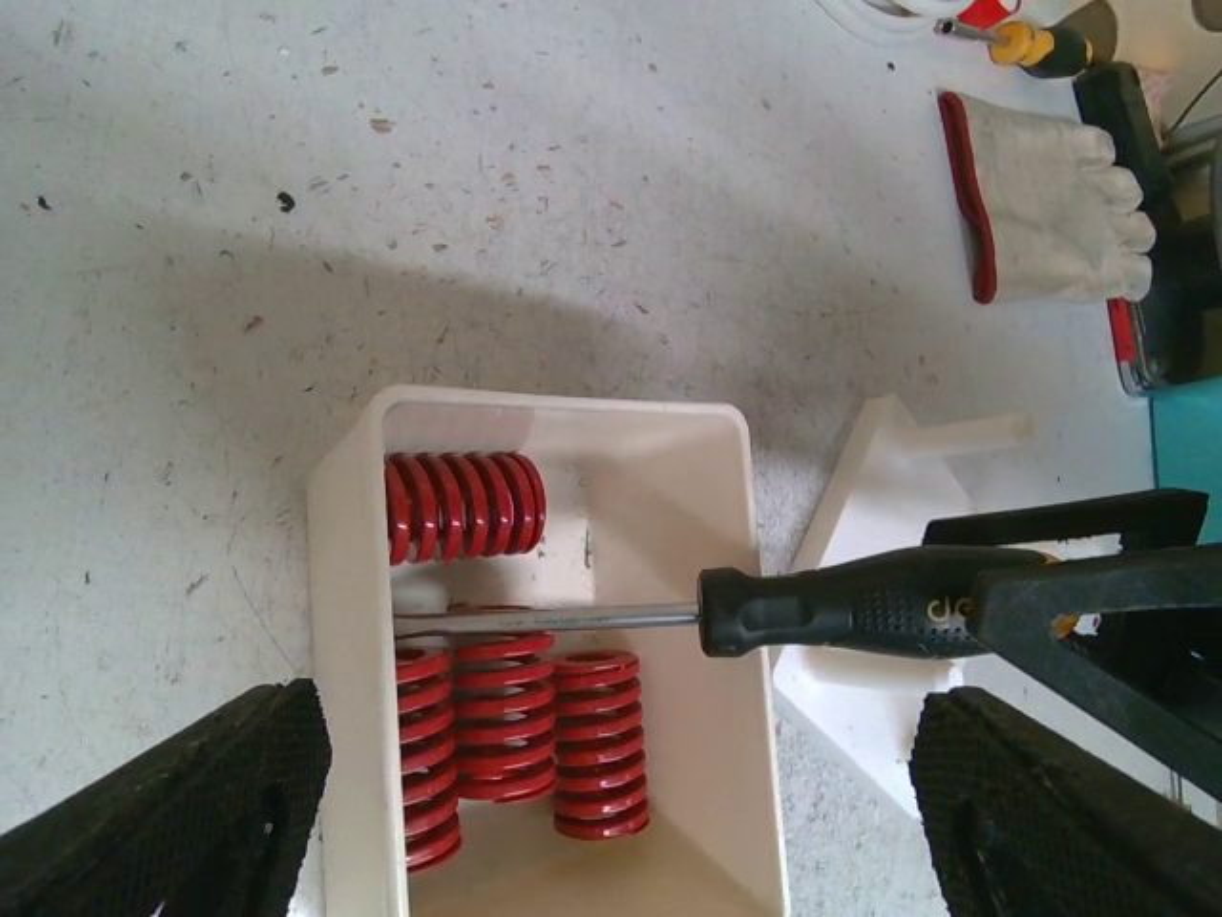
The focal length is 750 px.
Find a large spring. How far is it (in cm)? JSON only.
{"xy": [472, 505], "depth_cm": 20.0}
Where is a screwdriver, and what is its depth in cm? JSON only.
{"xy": [898, 602], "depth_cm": 17.2}
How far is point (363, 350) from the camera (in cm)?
22.1
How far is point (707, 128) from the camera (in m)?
0.33
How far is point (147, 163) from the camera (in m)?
0.19
